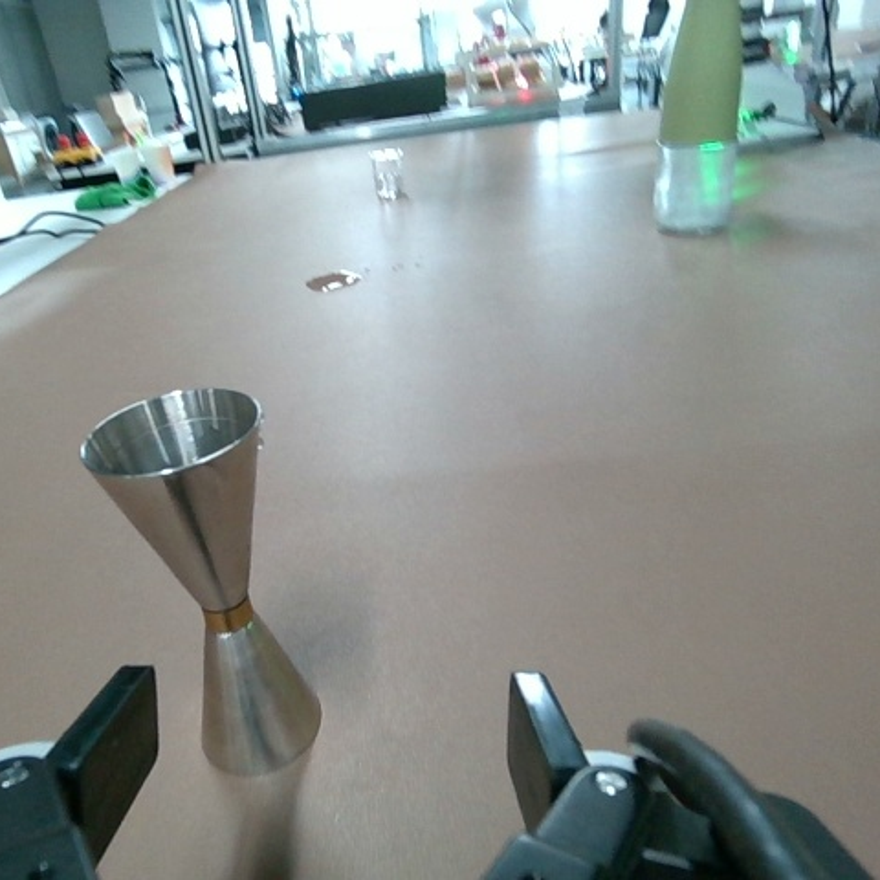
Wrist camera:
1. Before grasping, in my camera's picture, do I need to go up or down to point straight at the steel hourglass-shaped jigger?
Move up in the image.
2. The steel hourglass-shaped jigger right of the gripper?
no
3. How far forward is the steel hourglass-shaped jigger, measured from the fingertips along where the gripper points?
Something like 0.039 m.
